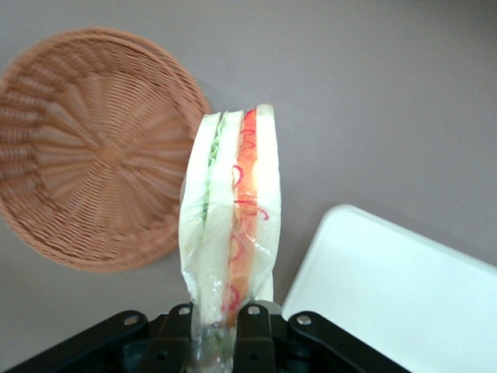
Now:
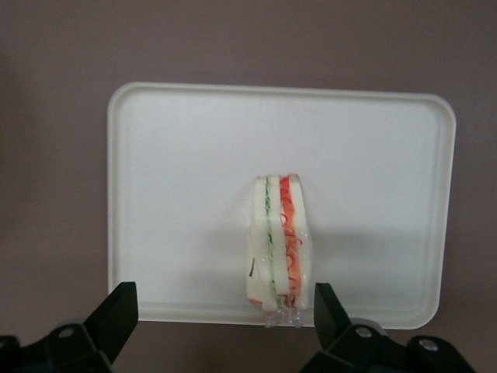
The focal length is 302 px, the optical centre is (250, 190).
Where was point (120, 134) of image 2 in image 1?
[322, 236]
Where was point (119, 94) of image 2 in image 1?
[335, 207]
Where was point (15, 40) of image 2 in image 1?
hidden
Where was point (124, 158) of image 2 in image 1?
[317, 254]
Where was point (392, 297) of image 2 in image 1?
out of view
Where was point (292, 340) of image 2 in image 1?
out of view
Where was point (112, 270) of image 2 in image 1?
hidden
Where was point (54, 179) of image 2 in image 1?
hidden
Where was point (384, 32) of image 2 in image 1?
out of view
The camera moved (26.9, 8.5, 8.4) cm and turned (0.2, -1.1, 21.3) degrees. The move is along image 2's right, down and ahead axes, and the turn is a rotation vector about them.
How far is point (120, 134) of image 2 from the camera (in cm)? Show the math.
Match in image 1: (322, 236)
Lens distortion: small
Corrected for the turn = (322, 236) rotated by (-0.2, 1.1, -21.3) degrees = (340, 207)
Shift in x = 340 - 120 = 220 px
Pixels from centre = 340 - 250 = 90 px
Depth = (focal length × move right - pixels from centre × move ahead) / shift = (302 × 26.9 - 90 × 8.4) / 220 = (8123.8 - 756) / 220 = 7367.8 / 220 = 33.5 cm
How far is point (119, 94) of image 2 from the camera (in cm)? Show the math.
Match in image 1: (335, 207)
Lens distortion: small
Corrected for the turn = (335, 207) rotated by (-0.2, 1.1, -21.3) degrees = (342, 175)
Shift in x = 342 - 119 = 223 px
Pixels from centre = 342 - 250 = 92 px
Depth = (focal length × move right - pixels from centre × move ahead) / shift = (302 × 26.9 - 92 × 8.4) / 223 = (8123.8 - 772.8) / 223 = 7351 / 223 = 33.0 cm
